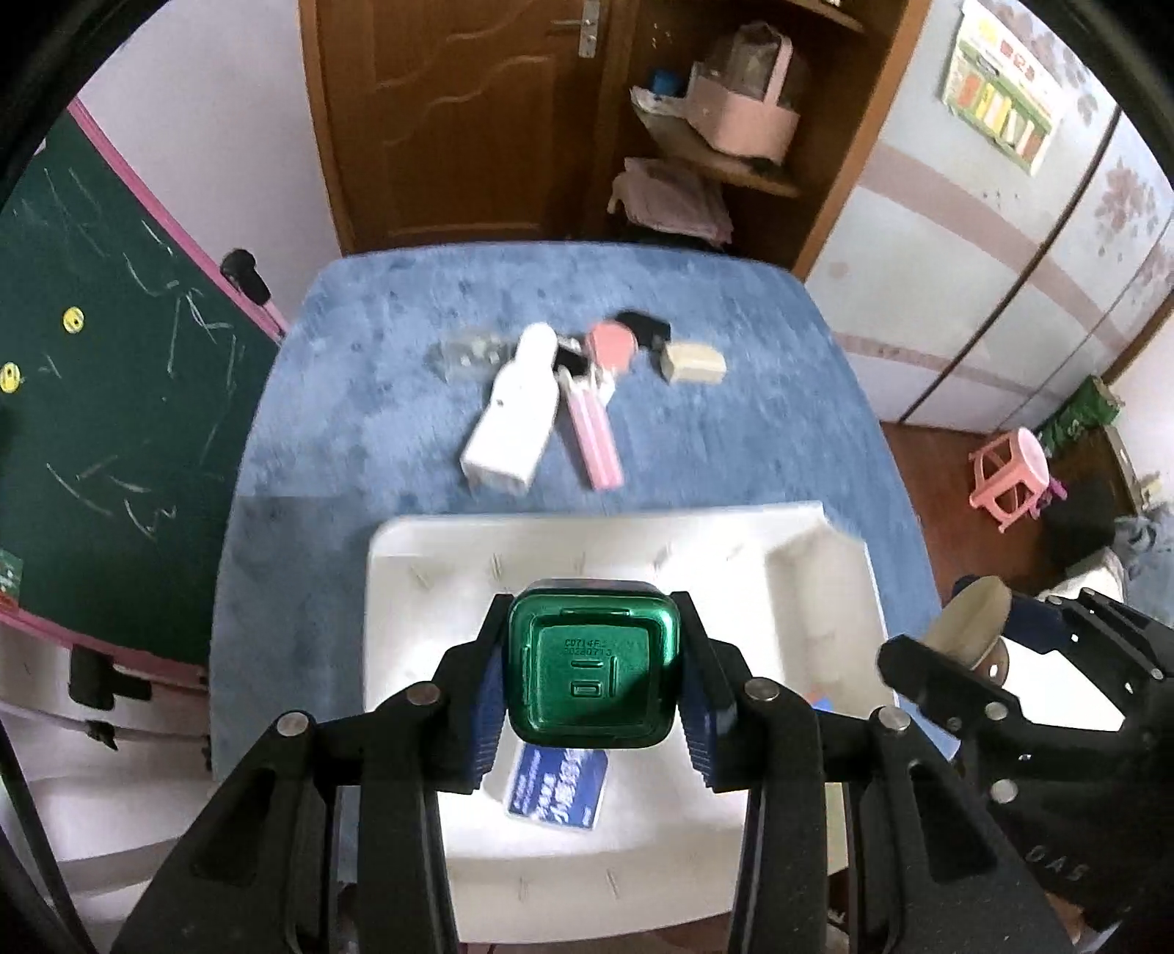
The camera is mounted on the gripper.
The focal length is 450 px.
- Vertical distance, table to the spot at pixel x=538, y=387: 28 mm
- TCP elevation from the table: 182 mm
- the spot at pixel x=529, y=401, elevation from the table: 21 mm
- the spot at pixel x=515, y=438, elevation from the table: 26 mm
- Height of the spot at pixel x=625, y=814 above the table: 0 mm
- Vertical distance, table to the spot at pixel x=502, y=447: 26 mm
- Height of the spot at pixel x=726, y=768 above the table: 241 mm
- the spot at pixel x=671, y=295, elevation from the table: 0 mm
